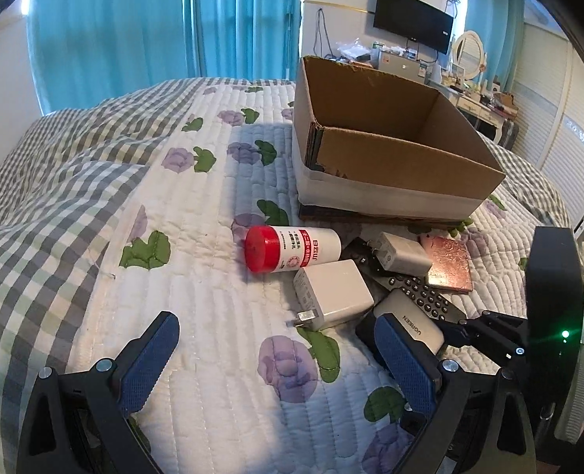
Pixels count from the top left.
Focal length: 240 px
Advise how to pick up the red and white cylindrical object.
Grip it gently around its sides.
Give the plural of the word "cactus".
Cacti or cactuses
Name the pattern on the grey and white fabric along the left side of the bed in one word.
Stripes
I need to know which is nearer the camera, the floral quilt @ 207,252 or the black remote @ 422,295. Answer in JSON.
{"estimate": "floral quilt"}
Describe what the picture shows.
A black gripper reaches over a bed with a floral quilt, where an open cardboard box and several small items lie.
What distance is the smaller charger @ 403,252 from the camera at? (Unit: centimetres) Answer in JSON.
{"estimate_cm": 20.1}
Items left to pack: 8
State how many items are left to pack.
There are 8 items left to pack.
